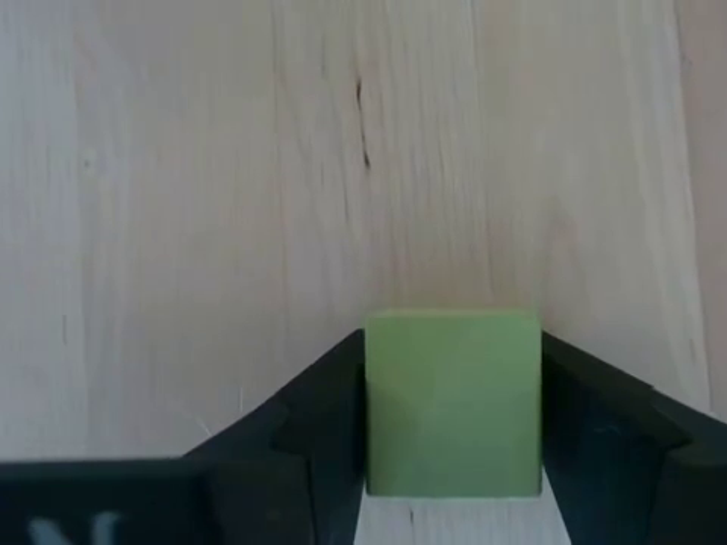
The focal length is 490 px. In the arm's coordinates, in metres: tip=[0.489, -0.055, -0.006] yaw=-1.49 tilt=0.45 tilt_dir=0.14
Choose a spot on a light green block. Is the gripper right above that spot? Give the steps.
Light green block: pixel (453, 400)
Going straight down, the gripper lands at: (461, 355)
Gap right in the image ≈ -0.002 m
Gap up in the image ≈ -0.006 m
Image right, in the arm's axes = (cos(yaw), sin(yaw)) = (cos(-1.49), sin(-1.49)) = (0.081, -0.997)
Image up, in the arm's axes = (-sin(yaw), cos(yaw)) = (0.997, 0.081)
Move = gap right × image right + gap up × image up = -0.002 × (0.081, -0.997) + (-0.006) × (0.997, 0.081) = (-0.006, 0.002) m
New position = tip + move = (0.489, -0.055) + (-0.006, 0.002) = (0.483, -0.053) m
Distance to move = √((-0.006)² + 0.002²) = 0.006 m
Lined up (within 0.02 m)? 0.006 < 0.02, so yes
